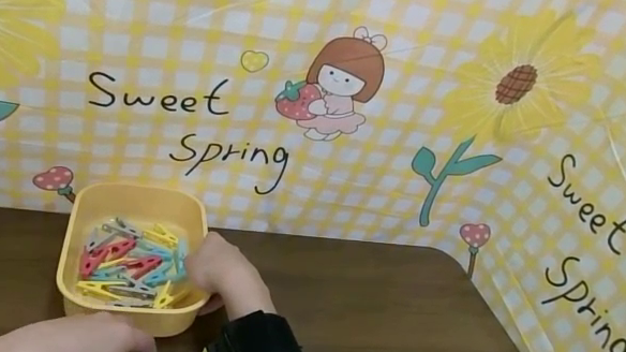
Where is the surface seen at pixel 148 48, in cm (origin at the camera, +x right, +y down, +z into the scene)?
(-16.9, -14.5, 53.3)

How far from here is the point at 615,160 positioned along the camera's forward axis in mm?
635

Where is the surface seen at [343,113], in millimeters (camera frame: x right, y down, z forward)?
(35, -86, 671)

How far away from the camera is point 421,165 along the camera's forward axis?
751 millimetres

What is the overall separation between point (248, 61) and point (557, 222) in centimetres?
44.5

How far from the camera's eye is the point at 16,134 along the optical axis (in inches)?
22.09

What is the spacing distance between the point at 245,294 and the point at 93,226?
11.24 inches

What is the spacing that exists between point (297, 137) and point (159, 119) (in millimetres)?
183

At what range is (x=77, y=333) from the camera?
360 mm

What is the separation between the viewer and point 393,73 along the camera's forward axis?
2.100 ft

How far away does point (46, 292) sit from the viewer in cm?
54.0

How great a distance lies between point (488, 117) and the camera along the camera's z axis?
72.1 centimetres

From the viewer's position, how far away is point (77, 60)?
1.688ft

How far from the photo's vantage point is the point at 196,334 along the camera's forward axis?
570 millimetres

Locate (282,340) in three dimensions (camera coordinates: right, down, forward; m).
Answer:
(-0.028, 0.169, 0.472)

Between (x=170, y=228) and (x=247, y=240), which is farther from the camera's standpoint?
(x=247, y=240)

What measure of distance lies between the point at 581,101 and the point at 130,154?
1.850ft

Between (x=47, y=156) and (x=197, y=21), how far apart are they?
0.863ft

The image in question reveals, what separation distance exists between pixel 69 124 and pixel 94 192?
117 mm
